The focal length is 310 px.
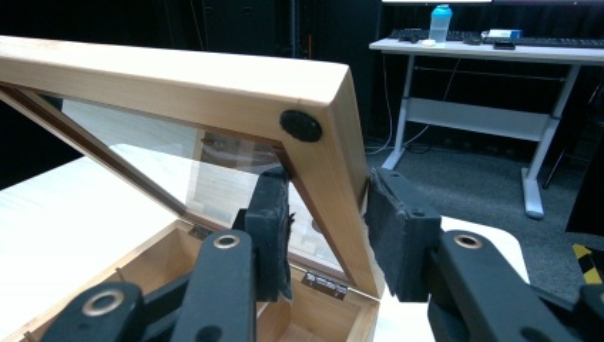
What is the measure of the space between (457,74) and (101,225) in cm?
172.5

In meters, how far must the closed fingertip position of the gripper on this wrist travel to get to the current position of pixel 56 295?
0.383

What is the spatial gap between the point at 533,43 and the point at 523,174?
2.371 feet

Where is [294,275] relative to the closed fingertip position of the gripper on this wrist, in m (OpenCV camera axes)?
(-0.015, 0.085, 0.157)

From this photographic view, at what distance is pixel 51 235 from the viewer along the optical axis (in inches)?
16.74

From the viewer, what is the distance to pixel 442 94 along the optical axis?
1.707m

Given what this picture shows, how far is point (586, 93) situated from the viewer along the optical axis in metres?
1.530

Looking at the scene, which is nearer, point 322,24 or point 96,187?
point 96,187

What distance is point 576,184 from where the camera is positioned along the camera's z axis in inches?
65.96

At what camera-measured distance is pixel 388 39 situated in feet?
5.065

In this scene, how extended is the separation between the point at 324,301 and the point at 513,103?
1.746m

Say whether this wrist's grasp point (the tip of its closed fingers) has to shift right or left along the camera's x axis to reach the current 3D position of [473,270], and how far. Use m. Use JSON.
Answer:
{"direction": "right", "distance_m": 0.024}

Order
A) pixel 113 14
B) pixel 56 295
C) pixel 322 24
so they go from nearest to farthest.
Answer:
pixel 56 295 < pixel 113 14 < pixel 322 24

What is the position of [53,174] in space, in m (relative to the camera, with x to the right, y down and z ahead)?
(-0.464, 0.007, 0.574)

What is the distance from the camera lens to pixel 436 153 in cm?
202.1

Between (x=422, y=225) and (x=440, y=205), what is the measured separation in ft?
5.216

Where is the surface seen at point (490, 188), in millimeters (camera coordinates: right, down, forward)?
(1010, 97, 1644)

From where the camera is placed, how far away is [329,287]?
0.845ft

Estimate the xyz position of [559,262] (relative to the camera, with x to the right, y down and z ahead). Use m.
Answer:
(0.995, 0.357, 1.187)

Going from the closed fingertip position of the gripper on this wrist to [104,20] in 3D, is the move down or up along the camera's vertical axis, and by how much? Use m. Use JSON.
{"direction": "up", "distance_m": 0.639}

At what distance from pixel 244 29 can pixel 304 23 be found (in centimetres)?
49.7

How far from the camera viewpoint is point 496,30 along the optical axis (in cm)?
144.3

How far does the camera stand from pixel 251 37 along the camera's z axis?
5.232 ft

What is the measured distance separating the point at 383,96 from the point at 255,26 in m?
0.884

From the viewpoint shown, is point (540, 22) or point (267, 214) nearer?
point (267, 214)

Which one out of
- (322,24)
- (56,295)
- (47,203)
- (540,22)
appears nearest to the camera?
(56,295)

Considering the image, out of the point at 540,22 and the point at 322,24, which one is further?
the point at 322,24
